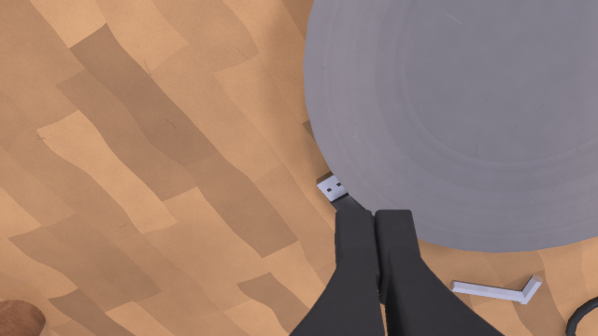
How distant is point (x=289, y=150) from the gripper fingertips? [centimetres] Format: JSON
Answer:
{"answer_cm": 9.0}
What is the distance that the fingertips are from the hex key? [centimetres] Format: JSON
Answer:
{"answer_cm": 16.6}
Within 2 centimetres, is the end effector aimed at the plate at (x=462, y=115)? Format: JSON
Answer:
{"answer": false}
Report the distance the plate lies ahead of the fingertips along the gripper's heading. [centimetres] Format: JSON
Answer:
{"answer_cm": 7.7}
